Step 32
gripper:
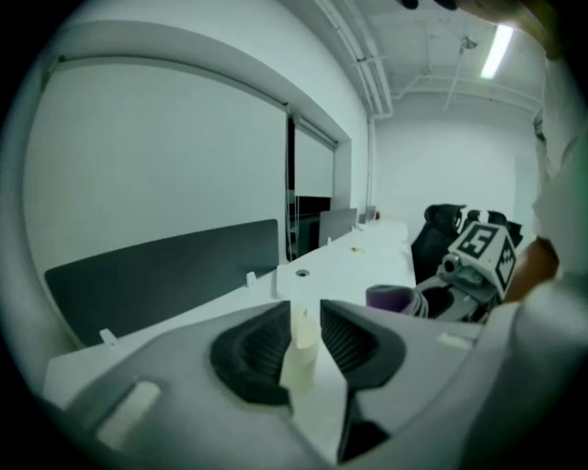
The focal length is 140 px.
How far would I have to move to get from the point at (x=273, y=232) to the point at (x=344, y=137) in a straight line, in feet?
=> about 4.5 feet
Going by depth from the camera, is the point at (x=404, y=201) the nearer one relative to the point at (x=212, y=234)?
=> no
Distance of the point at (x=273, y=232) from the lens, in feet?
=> about 1.9 feet
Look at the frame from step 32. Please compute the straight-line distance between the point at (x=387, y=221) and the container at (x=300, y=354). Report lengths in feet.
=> about 8.5 feet
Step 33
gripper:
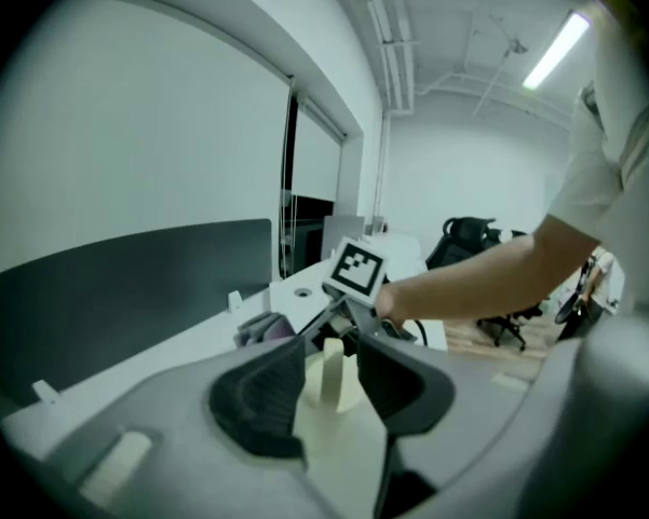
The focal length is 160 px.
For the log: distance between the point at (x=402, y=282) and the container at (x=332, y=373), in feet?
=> about 0.5 feet
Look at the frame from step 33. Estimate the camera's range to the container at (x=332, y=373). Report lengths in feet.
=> about 0.3 feet
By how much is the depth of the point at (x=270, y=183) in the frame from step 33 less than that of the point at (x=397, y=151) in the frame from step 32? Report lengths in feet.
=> 4.4 feet
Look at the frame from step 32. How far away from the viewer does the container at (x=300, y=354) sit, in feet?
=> about 0.5 feet
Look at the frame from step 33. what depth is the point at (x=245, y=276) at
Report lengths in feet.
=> about 1.5 feet
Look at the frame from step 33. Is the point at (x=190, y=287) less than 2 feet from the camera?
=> yes
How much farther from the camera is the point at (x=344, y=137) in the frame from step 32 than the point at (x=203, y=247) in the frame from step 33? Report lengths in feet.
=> 3.1 feet
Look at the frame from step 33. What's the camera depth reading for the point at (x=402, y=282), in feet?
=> about 0.7 feet
